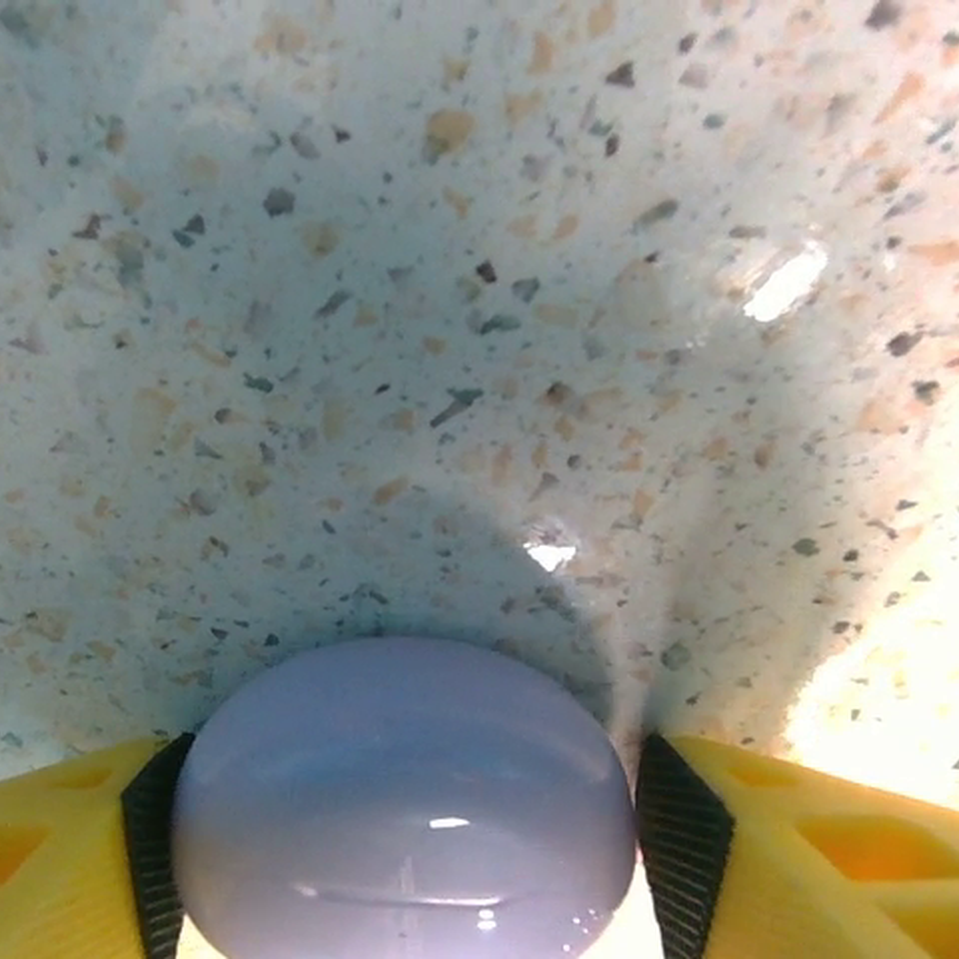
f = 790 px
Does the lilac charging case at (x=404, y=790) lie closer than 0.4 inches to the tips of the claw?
no
